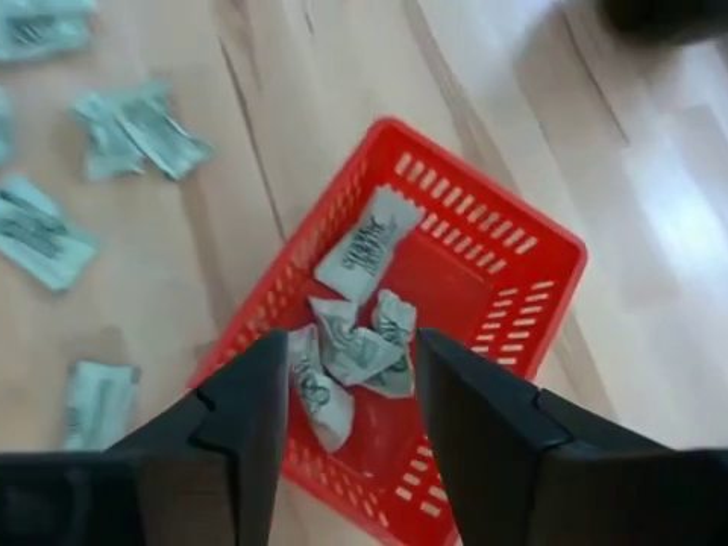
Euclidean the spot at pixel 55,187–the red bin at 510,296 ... 23.7 centimetres
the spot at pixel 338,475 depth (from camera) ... 21.2 centimetres
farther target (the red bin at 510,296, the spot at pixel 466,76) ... the spot at pixel 466,76
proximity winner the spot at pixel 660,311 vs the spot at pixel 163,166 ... the spot at pixel 163,166
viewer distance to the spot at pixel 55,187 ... 23.3 centimetres
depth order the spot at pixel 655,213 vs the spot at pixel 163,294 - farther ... the spot at pixel 655,213
